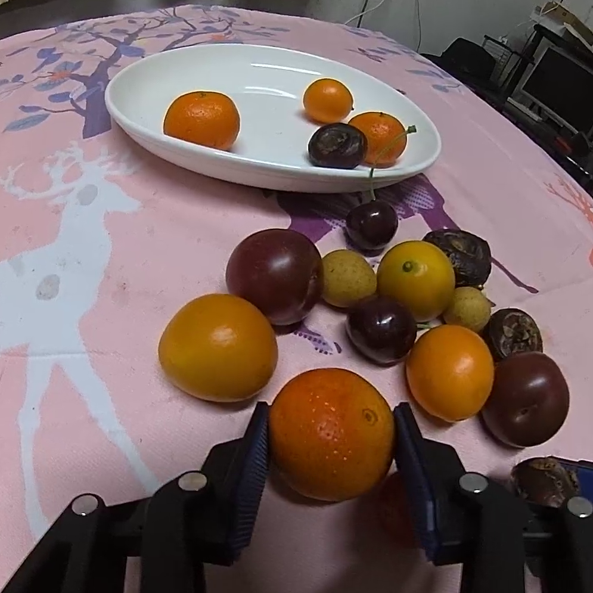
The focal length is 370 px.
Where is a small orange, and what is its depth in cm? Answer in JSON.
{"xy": [331, 425], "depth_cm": 9.7}
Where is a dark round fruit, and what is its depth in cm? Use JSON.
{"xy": [275, 269], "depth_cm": 12.7}
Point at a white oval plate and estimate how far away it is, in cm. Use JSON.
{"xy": [265, 80], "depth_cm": 28.8}
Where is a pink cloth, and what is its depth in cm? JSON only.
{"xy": [30, 414], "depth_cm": 9.7}
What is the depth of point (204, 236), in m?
0.168
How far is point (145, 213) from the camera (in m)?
0.166
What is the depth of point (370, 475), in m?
0.100
